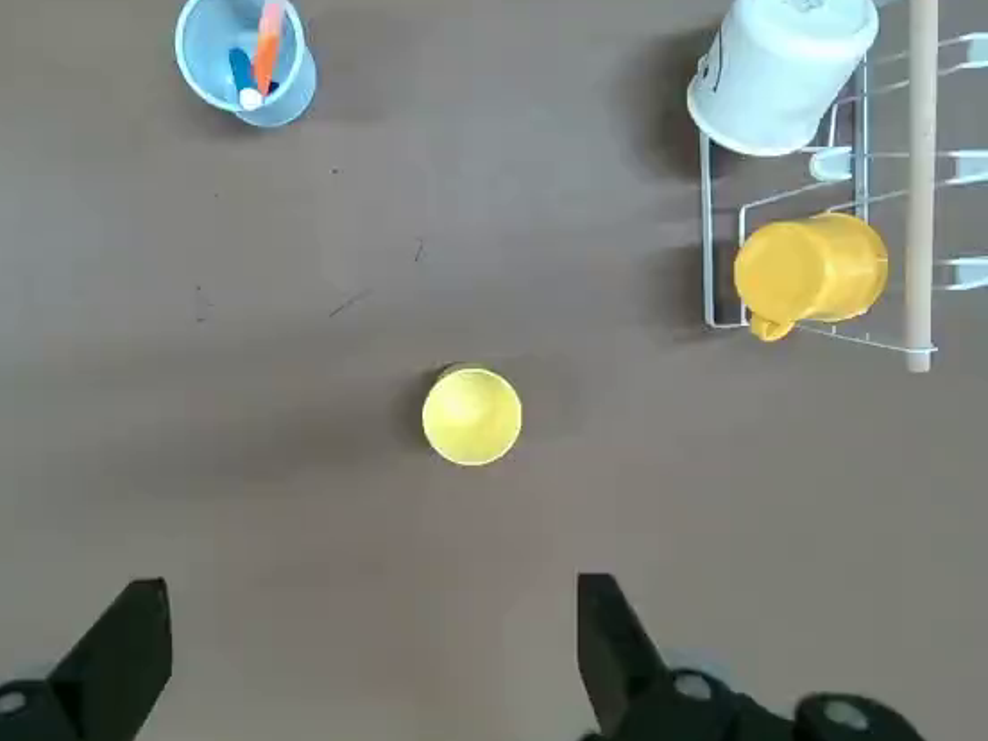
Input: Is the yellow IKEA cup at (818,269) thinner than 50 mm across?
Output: no
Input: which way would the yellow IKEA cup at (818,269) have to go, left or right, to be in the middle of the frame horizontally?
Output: left
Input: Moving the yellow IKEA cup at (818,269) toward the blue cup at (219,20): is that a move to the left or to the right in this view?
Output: left
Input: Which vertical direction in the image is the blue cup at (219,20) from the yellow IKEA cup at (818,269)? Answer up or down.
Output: up
